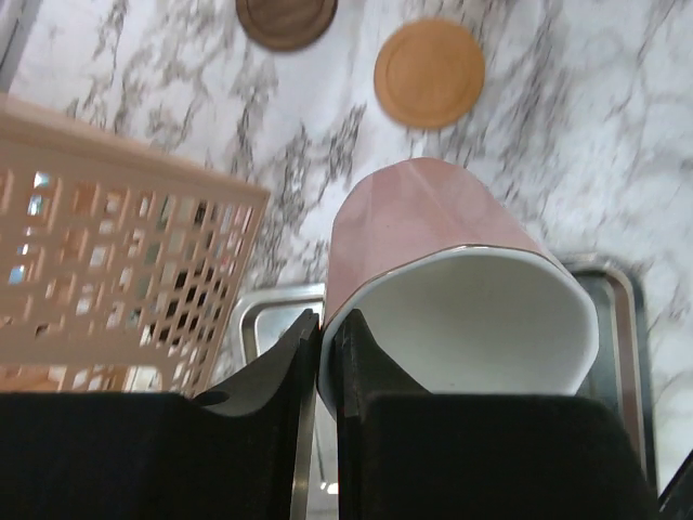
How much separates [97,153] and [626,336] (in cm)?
38.6

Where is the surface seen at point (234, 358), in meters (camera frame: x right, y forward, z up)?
(-0.106, 0.388, -0.084)

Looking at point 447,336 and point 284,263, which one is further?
point 284,263

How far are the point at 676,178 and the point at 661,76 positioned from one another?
8.0 cm

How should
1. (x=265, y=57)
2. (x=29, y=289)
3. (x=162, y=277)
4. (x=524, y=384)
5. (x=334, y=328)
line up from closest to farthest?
(x=334, y=328) → (x=524, y=384) → (x=29, y=289) → (x=162, y=277) → (x=265, y=57)

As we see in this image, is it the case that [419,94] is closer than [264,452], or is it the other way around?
[264,452]

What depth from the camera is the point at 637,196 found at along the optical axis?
33.8 cm

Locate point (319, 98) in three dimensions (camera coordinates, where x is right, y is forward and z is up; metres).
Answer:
(-0.027, 0.369, 0.146)

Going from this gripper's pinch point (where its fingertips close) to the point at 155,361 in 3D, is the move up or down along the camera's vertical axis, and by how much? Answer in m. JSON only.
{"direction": "down", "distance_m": 0.047}

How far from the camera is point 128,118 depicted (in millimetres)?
397

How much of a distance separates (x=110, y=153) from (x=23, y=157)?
0.04m

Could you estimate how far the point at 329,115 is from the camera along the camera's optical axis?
0.37 m

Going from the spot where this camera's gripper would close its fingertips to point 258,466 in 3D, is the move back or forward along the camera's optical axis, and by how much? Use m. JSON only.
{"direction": "back", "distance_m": 0.097}

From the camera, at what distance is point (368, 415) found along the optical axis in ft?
0.11

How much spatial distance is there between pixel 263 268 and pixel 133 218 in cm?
17.9

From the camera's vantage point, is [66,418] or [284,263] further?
[284,263]

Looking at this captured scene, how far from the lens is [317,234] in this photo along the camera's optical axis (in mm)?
378

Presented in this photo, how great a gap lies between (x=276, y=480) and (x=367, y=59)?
14.39 inches

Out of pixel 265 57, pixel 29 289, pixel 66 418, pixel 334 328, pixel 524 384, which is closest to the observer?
pixel 66 418

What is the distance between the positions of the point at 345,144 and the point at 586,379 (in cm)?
28.4

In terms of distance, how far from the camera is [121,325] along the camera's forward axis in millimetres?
235

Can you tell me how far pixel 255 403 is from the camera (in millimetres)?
70

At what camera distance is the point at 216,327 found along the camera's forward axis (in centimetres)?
37.6

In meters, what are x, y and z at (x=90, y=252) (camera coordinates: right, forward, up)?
(-0.118, 0.192, 0.006)

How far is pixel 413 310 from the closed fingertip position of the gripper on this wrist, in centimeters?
4.0

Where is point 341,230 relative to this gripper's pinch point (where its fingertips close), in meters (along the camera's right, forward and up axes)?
(0.004, 0.009, 0.032)

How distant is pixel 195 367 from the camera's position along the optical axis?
0.36m
